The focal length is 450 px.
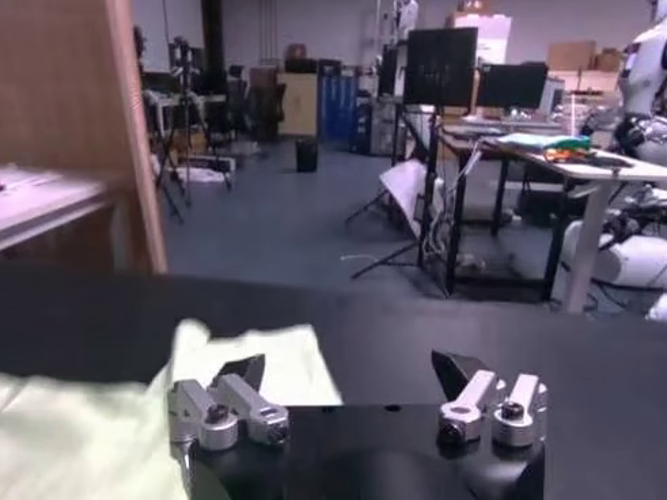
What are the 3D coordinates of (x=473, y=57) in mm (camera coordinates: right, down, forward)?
(582, -800, 1873)

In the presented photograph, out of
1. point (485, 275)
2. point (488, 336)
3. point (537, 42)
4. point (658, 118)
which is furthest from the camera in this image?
point (537, 42)

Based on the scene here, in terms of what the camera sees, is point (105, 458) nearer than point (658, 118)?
Yes

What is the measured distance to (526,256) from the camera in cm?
281.7

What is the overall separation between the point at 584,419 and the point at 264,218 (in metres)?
3.258

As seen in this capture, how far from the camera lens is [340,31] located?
684.2 centimetres

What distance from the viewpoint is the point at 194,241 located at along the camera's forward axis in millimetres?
3019

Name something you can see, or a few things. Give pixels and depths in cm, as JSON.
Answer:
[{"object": "shirt", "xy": [27, 423], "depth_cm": 32.0}]

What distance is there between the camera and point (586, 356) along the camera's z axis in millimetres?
425

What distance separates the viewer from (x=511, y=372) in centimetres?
40.0

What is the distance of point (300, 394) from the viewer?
0.358 meters

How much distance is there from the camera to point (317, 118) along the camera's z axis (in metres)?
7.174

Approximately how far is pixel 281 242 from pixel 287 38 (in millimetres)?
5009

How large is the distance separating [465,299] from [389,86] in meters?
1.436

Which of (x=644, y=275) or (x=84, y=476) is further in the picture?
(x=644, y=275)

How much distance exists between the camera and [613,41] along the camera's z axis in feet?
21.298

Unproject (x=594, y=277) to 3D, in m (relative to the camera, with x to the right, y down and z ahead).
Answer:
(1.408, 0.151, 2.412)

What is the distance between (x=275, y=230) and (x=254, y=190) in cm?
119.9
